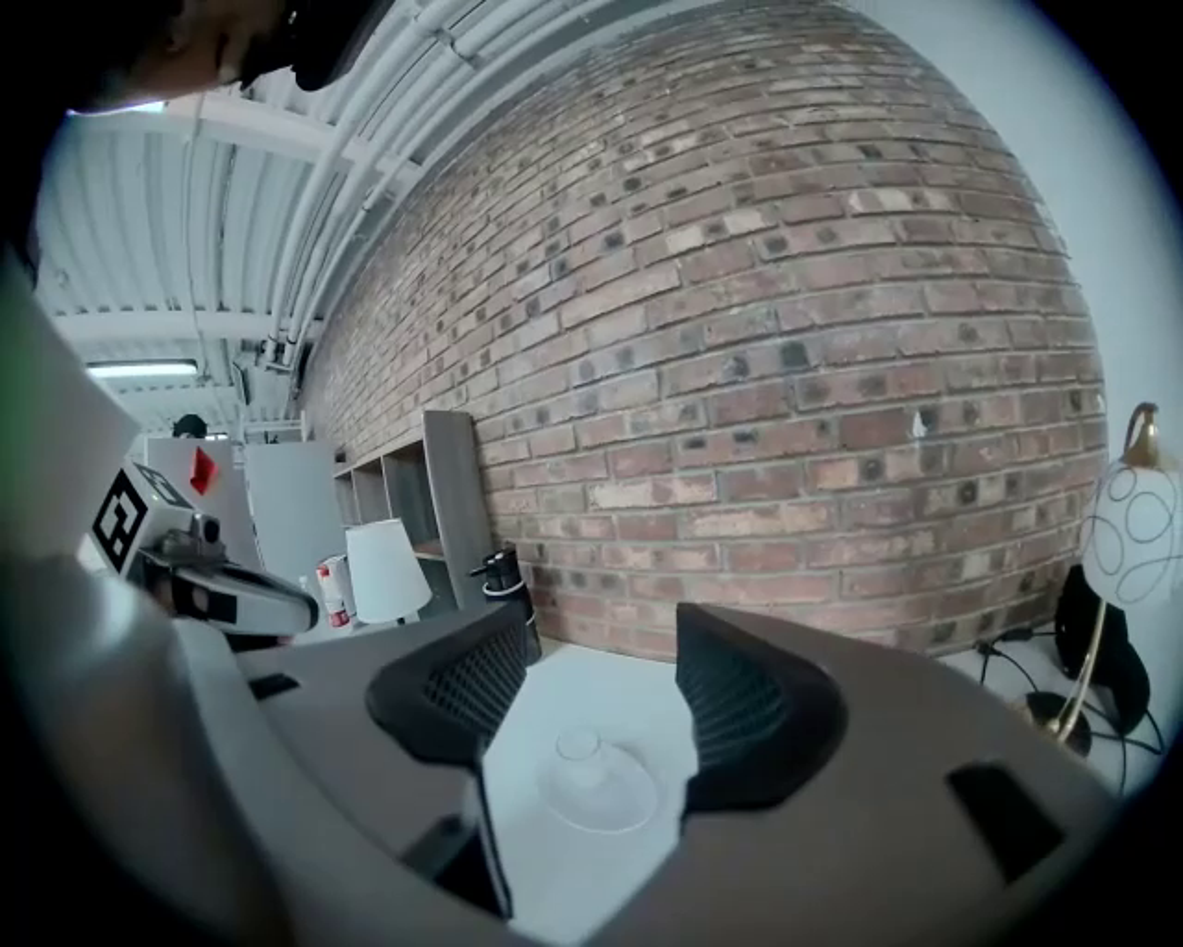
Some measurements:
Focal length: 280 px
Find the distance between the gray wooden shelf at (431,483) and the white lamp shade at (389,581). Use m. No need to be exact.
0.22 m
